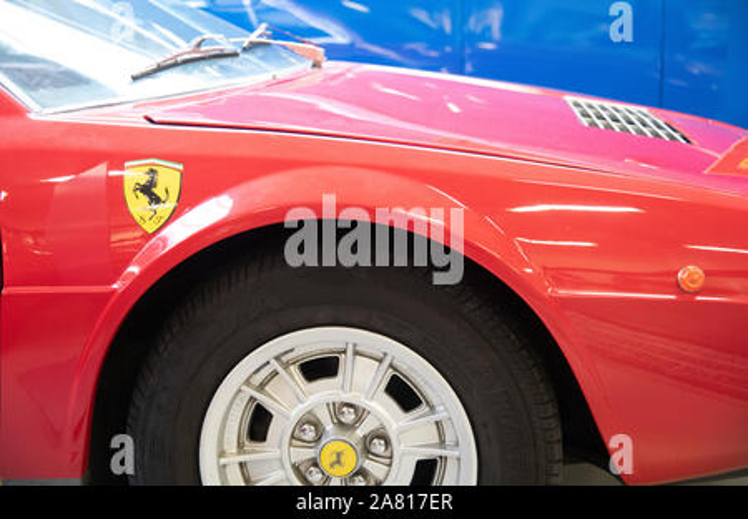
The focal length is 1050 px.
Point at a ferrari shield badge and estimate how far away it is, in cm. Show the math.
Pixel: (152, 192)
Edges: (150, 232), (153, 158)
Size in pixels = √((153 − 150)² + (232 − 158)²) = 74 px
Real size ≈ 9.9 cm
Distance = focal length × real size ÷ size in pixels = 1050 × 9.9 ÷ 74 = 140.5 cm
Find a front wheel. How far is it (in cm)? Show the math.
Pixel: (343, 386)
Edges: (140, 380), (552, 396)
Size in pixels = √((552 − 140)² + (396 − 380)²) = 412 px
Real size ≈ 57.9 cm
Distance = focal length × real size ÷ size in pixels = 1050 × 57.9 ÷ 412 = 147.6 cm
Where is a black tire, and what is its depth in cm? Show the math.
Pixel: (354, 303)
Edges: (152, 353), (544, 373)
Size in pixels = √((544 − 152)² + (373 − 353)²) = 393 px
Real size ≈ 54.3 cm
Distance = focal length × real size ÷ size in pixels = 1050 × 54.3 ÷ 393 = 145.1 cm
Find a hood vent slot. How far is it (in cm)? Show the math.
Pixel: (624, 118)
Edges: (567, 102), (688, 140)
Size in pixels = √((688 − 567)² + (140 − 102)²) = 127 px
Real size ≈ 21.4 cm
Distance = focal length × real size ÷ size in pixels = 1050 × 21.4 ÷ 127 = 176.9 cm
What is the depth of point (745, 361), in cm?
142.5
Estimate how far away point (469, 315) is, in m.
1.446
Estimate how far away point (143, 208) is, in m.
1.424
